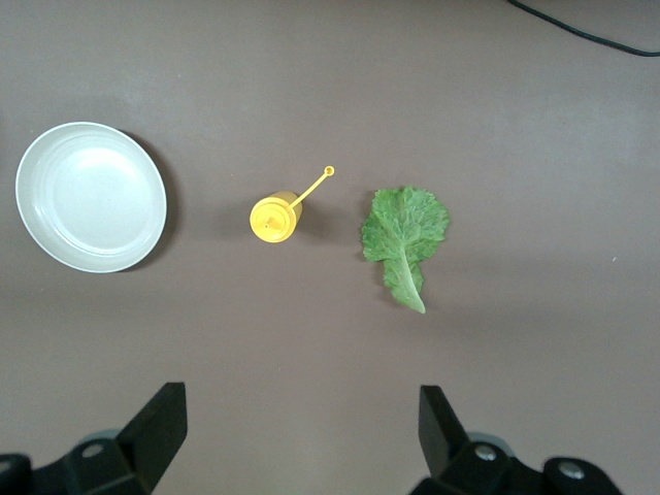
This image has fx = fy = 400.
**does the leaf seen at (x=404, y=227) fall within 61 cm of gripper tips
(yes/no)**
yes

